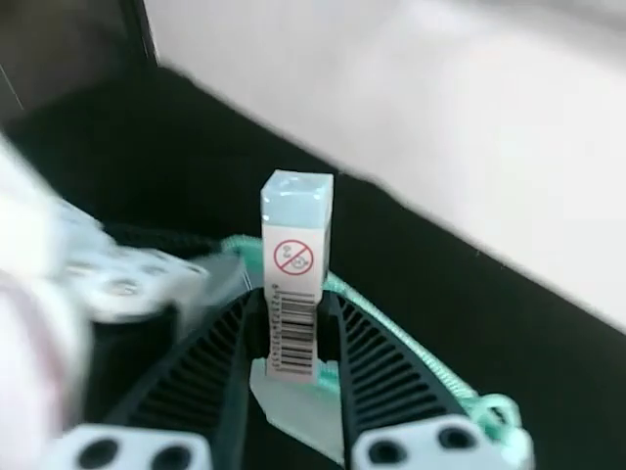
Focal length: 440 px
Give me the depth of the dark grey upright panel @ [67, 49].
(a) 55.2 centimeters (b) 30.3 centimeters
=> (a)
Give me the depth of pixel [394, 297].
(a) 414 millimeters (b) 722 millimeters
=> (a)
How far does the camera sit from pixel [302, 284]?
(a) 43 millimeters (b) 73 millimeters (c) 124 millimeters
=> (c)
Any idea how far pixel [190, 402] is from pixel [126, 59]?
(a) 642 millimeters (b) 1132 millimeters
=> (a)
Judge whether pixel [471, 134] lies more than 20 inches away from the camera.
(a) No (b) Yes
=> (a)
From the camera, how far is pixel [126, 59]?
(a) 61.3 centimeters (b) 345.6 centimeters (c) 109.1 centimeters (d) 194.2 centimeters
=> (a)
